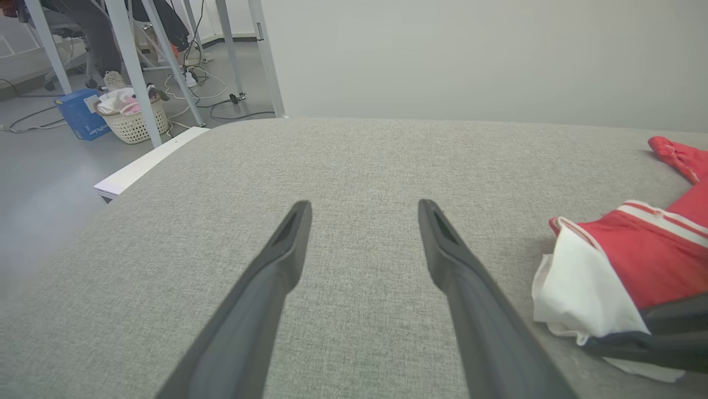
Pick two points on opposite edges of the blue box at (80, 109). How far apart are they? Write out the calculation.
Real span ≈ 21.1 cm
Endpoints: (74, 92), (92, 139)
Apparent span = √((92 - 74)² + (139 - 92)²) = 50 px
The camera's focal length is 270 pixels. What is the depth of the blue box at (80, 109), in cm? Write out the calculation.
Distance = focal length · real span / apparent span = 270 · 21.1 / 50 = 113.9 cm
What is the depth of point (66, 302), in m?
0.19
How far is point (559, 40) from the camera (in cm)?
46.7
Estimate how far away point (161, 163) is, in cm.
35.6
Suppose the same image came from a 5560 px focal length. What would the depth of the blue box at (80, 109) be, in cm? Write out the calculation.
Distance = focal length · real span / apparent span = 5560 · 21.1 / 50 = 2346.3 cm
